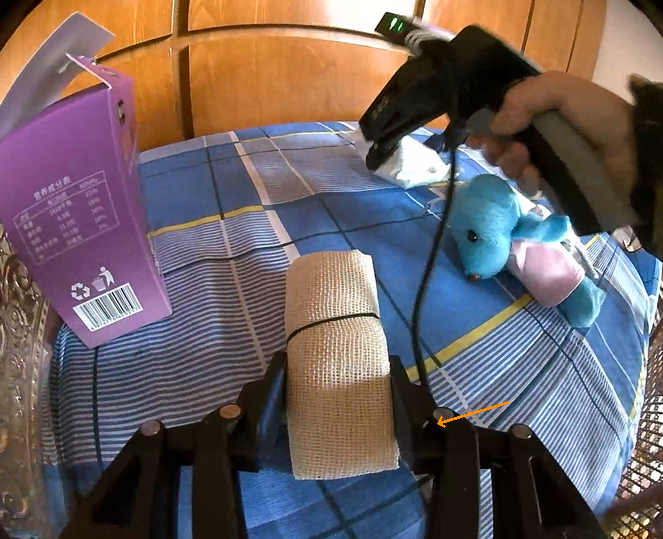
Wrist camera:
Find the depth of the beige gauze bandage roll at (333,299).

Looks like 11.3 centimeters.

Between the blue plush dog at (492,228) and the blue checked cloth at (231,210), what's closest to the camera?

The blue plush dog sits closer.

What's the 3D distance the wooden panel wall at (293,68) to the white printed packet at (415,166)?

I'd say 26.3 centimeters.

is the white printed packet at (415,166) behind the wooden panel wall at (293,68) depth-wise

no

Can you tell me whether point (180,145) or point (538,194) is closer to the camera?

Point (538,194) is nearer.

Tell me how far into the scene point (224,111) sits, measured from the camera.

Approximately 32.5 centimeters.

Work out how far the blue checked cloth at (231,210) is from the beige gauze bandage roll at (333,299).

Close to 12.1 centimeters.

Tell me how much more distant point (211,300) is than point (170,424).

About 4.8 centimeters further away.

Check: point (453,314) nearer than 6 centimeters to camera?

no

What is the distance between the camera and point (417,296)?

Estimated at 15.2 centimeters.

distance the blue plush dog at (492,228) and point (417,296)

6.6 centimeters or so.

